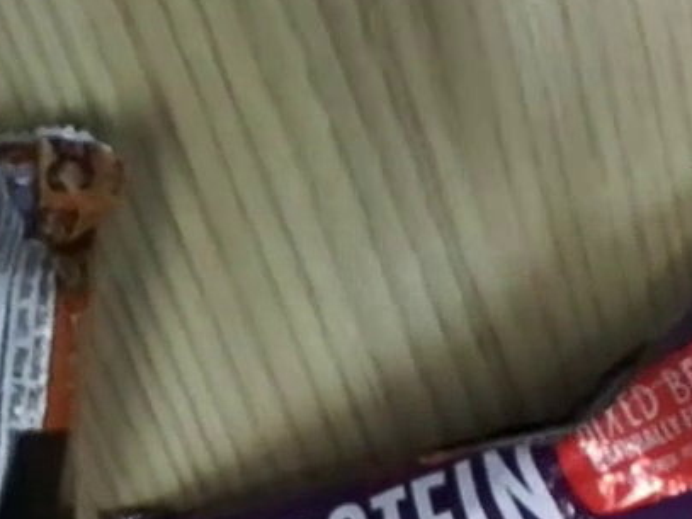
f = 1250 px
Taking 37 cm as the threshold, is pixel column 223, row 75 beyond it from the camera?
no
Between pixel column 473, row 101 and pixel column 124, row 291, what's the distance? Reply in plain English.
Straight line: 6.7 cm.
depth from camera for pixel column 473, row 101
Reply in plain English.
It's 20.5 cm away.
distance from camera to pixel column 493, row 444? Reply in plain English.
About 20.0 cm from the camera.
Depth to pixel column 124, row 291, please. Reply in plain English.
The camera is 21.5 cm from pixel column 124, row 291.
